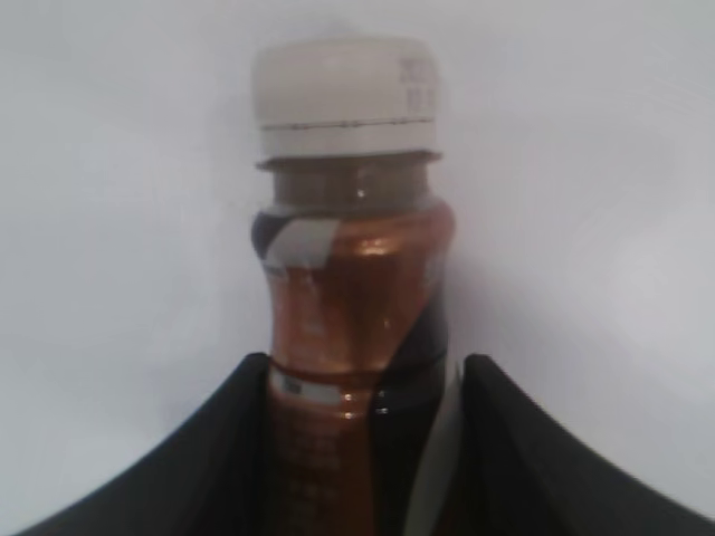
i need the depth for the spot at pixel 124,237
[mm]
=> around 131 millimetres
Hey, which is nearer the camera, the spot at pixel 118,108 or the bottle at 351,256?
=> the bottle at 351,256
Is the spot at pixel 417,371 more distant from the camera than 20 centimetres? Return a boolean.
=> false
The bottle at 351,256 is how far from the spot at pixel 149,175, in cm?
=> around 6.5 centimetres
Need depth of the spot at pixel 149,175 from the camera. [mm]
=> around 127 millimetres
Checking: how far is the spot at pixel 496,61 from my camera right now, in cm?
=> around 12.1 centimetres
